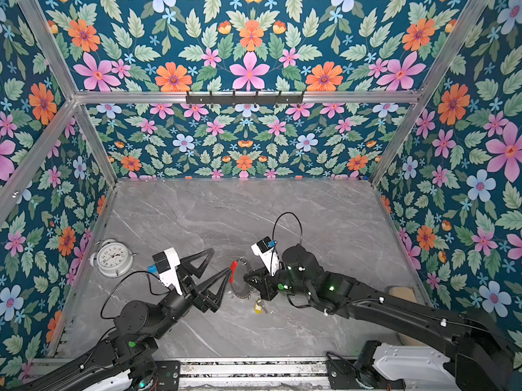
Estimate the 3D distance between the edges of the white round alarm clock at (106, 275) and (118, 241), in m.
0.121
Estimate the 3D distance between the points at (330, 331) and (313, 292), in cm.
32.6
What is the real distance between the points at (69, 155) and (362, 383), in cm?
114.5
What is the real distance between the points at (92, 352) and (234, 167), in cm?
87.1
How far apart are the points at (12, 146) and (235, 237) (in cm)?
72.8
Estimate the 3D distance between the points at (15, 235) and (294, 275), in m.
0.729
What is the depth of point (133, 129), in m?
1.071
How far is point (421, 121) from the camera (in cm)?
98.0
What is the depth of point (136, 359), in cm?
54.9
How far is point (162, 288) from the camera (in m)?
0.559
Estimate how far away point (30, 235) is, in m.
0.793
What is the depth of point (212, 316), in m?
0.866
